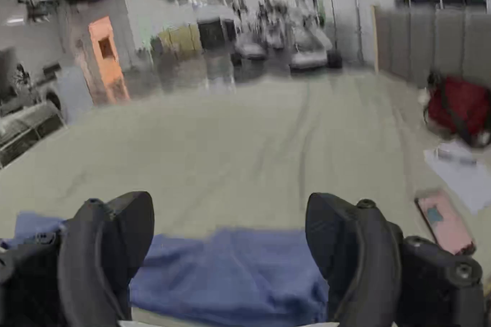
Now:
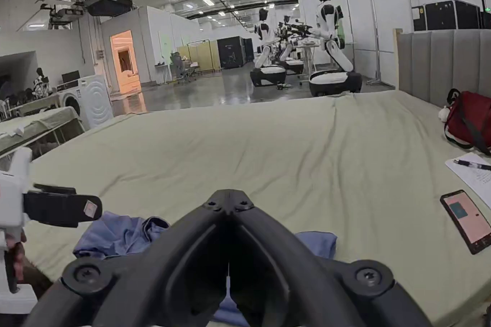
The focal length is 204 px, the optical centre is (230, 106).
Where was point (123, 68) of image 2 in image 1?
[104, 56]
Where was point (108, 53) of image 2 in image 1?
[87, 42]
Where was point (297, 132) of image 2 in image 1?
[264, 119]
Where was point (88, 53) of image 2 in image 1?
[68, 43]
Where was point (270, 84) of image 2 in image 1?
[251, 65]
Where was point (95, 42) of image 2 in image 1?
[74, 32]
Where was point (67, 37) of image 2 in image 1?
[46, 29]
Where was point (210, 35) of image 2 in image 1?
[190, 17]
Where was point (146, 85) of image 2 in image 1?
[127, 72]
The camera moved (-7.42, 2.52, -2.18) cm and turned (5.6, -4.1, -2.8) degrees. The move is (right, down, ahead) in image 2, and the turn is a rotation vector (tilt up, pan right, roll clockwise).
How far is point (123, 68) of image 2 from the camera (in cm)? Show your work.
In image 1: (104, 56)
Lens distortion: too large to triangulate
Depth ≈ 741.6 cm
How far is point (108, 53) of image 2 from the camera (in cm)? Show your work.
In image 1: (87, 42)
Lens distortion: too large to triangulate
Depth ≈ 708.6 cm
